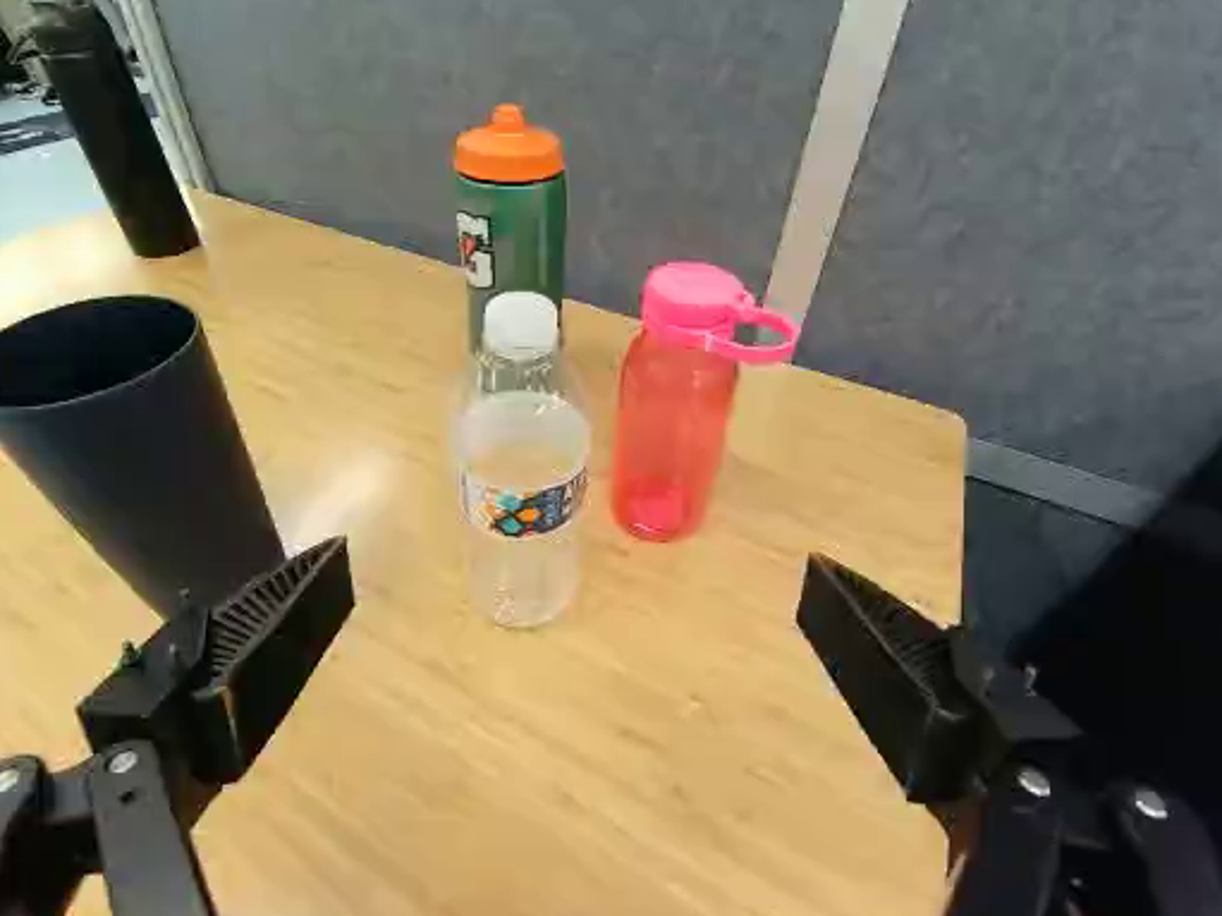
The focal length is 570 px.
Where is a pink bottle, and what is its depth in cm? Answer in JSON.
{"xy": [682, 359], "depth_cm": 29.6}
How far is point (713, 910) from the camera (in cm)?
23.9
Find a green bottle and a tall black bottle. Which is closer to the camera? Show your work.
Green bottle: pixel (512, 194), depth: about 35.6 cm
Tall black bottle: pixel (87, 68), depth: about 54.5 cm
Comparison: 35.6 < 54.5
Closer to the camera: green bottle
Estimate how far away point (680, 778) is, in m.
0.276
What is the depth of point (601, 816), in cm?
26.3
